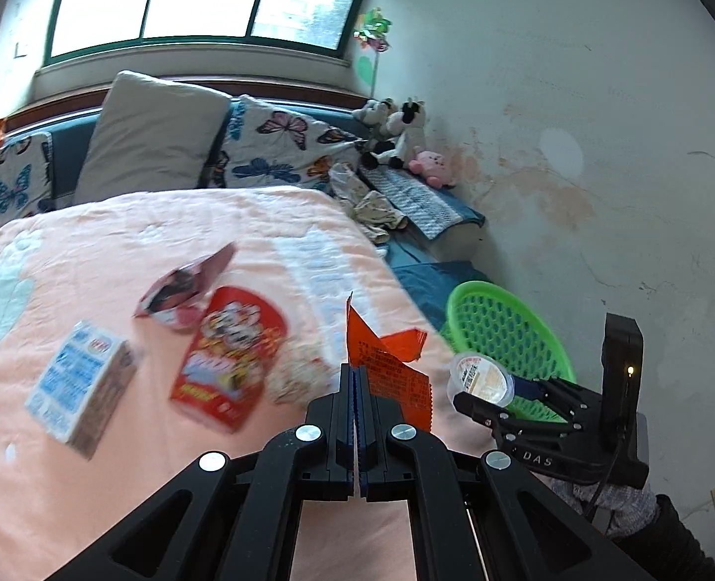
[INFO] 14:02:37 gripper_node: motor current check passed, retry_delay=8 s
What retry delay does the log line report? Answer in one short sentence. The retry delay is 8 s.
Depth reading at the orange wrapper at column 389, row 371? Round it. 0.15 meters
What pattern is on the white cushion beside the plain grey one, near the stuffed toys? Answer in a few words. Colourful butterflies
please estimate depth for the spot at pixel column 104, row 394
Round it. 0.17 meters
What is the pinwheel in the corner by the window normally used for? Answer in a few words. Spinning in the wind as a toy
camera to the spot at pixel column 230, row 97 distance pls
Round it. 0.92 meters
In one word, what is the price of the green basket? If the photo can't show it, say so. Unknown
